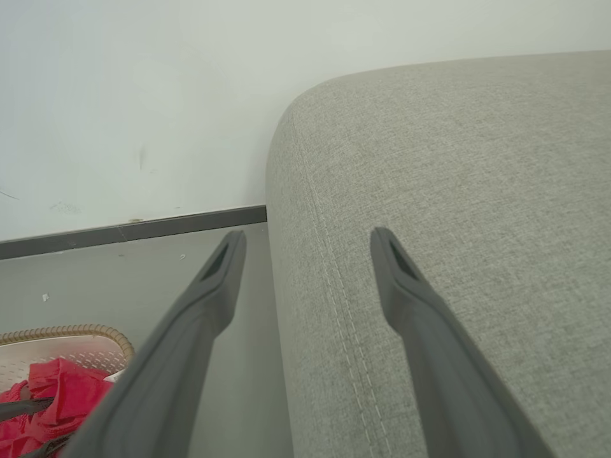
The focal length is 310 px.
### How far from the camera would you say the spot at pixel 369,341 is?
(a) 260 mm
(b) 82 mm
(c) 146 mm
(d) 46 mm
c

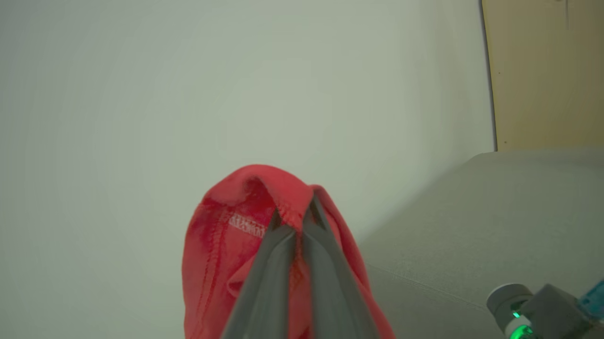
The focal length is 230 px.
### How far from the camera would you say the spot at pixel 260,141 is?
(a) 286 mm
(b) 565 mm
b

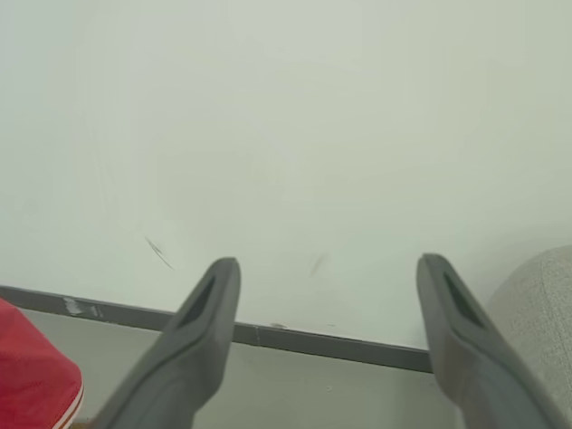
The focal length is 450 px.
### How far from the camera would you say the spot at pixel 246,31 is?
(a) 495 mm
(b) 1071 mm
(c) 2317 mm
a

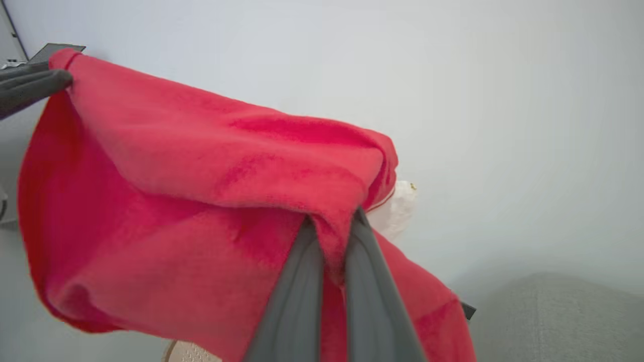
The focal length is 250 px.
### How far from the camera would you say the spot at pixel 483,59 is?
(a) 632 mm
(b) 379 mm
b

